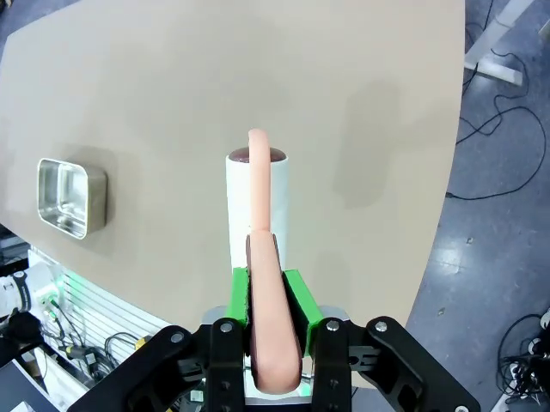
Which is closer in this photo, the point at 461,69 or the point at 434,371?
the point at 434,371

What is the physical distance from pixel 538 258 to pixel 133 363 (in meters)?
1.492

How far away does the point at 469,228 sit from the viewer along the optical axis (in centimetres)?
110.3

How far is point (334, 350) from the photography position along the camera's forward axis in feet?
0.310

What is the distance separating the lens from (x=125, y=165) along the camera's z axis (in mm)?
478

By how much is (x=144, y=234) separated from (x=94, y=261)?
16.5 centimetres

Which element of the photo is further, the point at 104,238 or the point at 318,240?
the point at 104,238

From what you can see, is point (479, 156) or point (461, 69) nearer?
point (461, 69)

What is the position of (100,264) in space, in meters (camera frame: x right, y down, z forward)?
(-0.341, 0.104, 0.534)

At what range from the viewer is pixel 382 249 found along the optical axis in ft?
1.211

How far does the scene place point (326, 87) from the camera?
0.364 metres

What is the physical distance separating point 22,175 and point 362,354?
85.4 cm

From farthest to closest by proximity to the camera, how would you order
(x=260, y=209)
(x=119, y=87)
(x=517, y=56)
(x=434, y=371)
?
1. (x=517, y=56)
2. (x=119, y=87)
3. (x=260, y=209)
4. (x=434, y=371)

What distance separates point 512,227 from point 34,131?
5.375 ft

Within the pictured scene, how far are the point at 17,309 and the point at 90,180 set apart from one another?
645 millimetres

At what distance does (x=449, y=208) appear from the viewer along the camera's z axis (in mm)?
1124

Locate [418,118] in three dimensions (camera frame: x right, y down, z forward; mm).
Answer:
(170, -110, 333)

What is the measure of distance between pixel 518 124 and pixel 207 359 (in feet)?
4.569

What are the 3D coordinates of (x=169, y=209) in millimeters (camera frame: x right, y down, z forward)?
(-163, -2, 459)

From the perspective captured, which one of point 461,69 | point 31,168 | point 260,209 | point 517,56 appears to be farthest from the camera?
point 517,56

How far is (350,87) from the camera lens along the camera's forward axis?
35.4 centimetres

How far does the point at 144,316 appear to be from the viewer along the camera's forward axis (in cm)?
70.9

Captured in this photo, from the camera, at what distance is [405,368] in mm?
87
